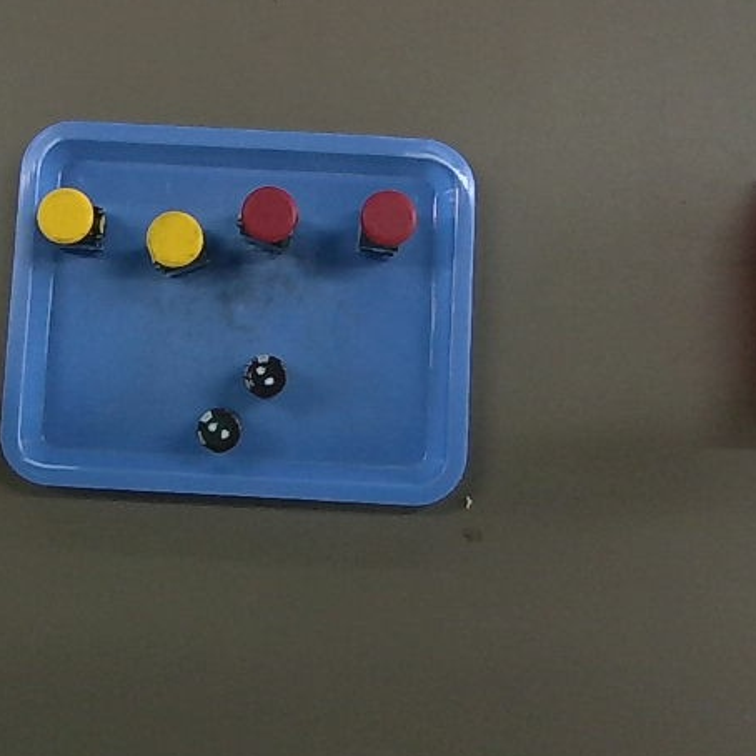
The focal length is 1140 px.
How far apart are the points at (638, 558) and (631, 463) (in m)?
0.07
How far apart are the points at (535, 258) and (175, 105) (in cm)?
29.6
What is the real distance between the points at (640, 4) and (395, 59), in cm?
19.4
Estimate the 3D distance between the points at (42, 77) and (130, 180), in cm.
10.8
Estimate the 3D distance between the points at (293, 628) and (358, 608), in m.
0.05
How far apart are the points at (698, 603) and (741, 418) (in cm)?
13.8
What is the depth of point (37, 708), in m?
0.82
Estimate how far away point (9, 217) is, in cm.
84.8
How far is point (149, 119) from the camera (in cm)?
86.7
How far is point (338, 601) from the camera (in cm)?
82.8
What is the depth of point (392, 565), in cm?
83.2
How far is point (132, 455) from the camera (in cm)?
83.7
